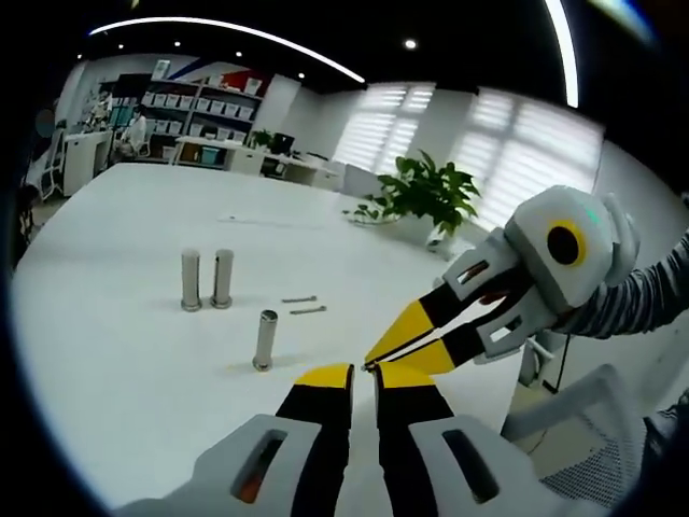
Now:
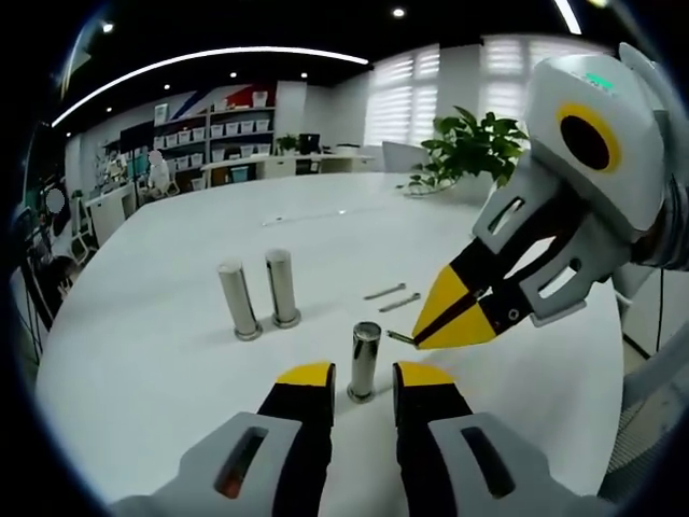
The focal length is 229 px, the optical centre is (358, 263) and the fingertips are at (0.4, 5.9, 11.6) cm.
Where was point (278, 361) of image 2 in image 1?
[212, 336]
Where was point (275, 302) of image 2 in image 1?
[215, 287]
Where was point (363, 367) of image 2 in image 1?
[263, 342]
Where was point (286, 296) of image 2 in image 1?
[225, 285]
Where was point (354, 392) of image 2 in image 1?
[257, 363]
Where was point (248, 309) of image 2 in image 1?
[195, 288]
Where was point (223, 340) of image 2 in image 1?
[171, 308]
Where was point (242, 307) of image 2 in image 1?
[192, 285]
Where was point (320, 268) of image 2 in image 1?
[258, 268]
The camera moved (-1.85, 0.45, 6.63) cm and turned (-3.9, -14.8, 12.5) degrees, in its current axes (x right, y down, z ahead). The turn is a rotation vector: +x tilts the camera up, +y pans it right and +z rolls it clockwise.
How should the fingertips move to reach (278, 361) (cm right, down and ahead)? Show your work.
Same point in image 1: (212, 336)
Lens distortion: too large to triangulate
Estimated depth ~ 15.4 cm
Right of the camera ~ -6.1 cm
Down from the camera ~ 7.4 cm
Offset = (right, down, depth) - fingertips = (-6.1, 7.4, 15.4) - (0.4, 5.9, 11.6) = (-6.5, 1.5, 3.8) cm
Would the fingertips close on that exact spot? no
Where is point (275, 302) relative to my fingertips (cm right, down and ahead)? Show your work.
Same point in image 1: (215, 287)
Lens distortion: too large to triangulate
Estimated depth ~ 17.8 cm
Right of the camera ~ -6.9 cm
Down from the camera ~ 3.2 cm
Offset = (right, down, depth) - fingertips = (-6.9, 3.2, 17.8) - (0.4, 5.9, 11.6) = (-7.3, -2.7, 6.2) cm
Would the fingertips close on that exact spot? no
